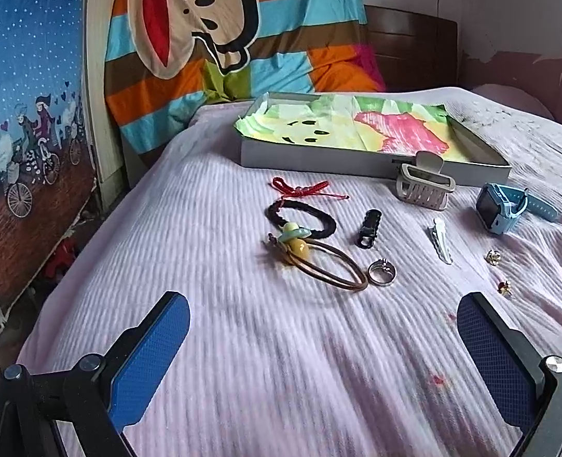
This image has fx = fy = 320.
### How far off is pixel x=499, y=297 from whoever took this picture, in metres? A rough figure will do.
0.19 m.

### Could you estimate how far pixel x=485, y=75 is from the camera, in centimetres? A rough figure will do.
136 cm.

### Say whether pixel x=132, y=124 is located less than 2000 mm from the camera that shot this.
Yep.

